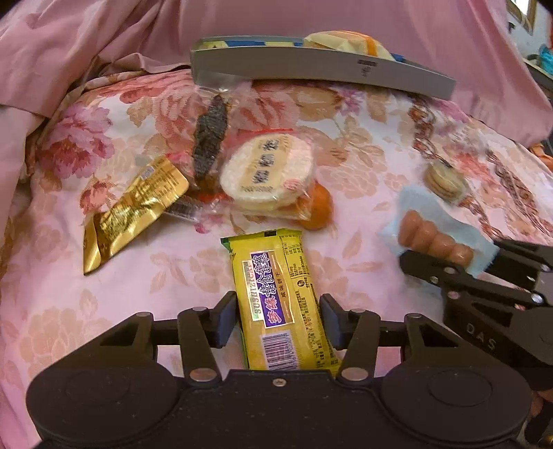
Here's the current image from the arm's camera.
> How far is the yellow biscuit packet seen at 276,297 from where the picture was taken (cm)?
13.5
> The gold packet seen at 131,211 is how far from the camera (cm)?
16.4
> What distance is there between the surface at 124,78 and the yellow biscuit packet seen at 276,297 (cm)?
32.2
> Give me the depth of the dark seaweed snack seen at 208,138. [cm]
19.5
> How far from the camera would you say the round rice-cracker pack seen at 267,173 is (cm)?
17.8
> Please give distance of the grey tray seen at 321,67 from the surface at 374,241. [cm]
17.9
